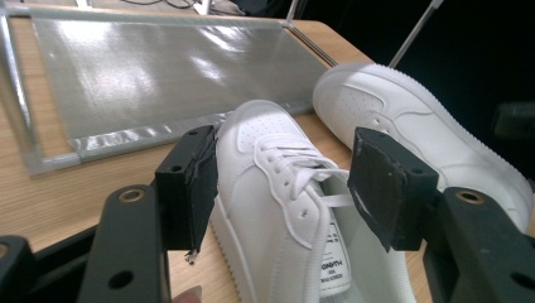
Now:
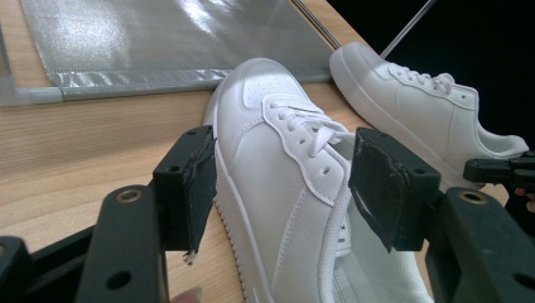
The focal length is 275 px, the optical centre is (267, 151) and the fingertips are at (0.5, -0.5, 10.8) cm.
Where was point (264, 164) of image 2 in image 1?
[255, 207]
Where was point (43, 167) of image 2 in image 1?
[63, 226]
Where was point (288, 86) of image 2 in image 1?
[281, 124]
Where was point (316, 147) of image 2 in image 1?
[295, 190]
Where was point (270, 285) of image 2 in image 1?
out of view
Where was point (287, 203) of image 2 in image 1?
[273, 247]
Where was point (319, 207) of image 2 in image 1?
[299, 250]
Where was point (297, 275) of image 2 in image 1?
out of view
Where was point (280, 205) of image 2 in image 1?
[269, 248]
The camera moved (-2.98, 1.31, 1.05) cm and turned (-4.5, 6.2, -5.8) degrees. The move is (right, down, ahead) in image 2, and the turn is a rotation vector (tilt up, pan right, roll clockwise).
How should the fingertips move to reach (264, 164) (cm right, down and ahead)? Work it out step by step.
Same point in image 1: (255, 207)
Lens distortion: small
Without the rotation = (255, 207) rotated by (4.5, -6.2, 5.8) degrees = (221, 182)
Shift in x = 221 - 264 = -43 px
Pixels from centre = 221 - 267 = -46 px
Depth = (focal length * move right - pixels from centre * move ahead) / shift = (275 * (-2.98) - (-46) * 1.05) / (-43) = (-819.5 - (-48.3)) / (-43) = -771.2 / (-43) = 17.9 cm
Right of the camera = (x - centre x) * depth / focal length = (264 - 267) * 17.9 / 275 = -0.2 cm
Down from the camera = (y - centre y) * depth / focal length = (164 - 151) * 17.9 / 275 = 0.8 cm
Offset = (right, down, depth) - fingertips = (-0.2, 0.8, 17.9) - (0.5, -0.5, 10.8) = (-0.7, 1.3, 7.1) cm
Between the fingers? no
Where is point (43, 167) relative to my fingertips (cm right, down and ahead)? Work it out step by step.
Same point in image 1: (63, 226)
Lens distortion: small
Without the rotation = (63, 226) rotated by (4.5, -6.2, 5.8) degrees = (10, 185)
Shift in x = 10 - 43 = -33 px
Pixels from centre = 10 - 267 = -257 px
Depth = (focal length * move right - pixels from centre * move ahead) / shift = (275 * (-2.98) - (-257) * 1.05) / (-33) = (-819.5 - (-269.85)) / (-33) = -549.65 / (-33) = 16.7 cm
Right of the camera ~ -13.8 cm
Down from the camera ~ 1.0 cm
Offset = (right, down, depth) - fingertips = (-13.8, 1.0, 16.7) - (0.5, -0.5, 10.8) = (-14.3, 1.5, 5.9) cm
Between the fingers? no
